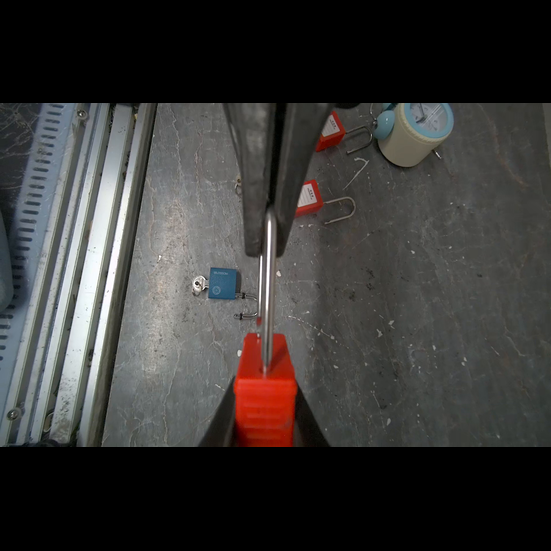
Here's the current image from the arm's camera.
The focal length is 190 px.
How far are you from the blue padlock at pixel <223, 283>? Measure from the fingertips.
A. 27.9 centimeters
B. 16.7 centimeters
B
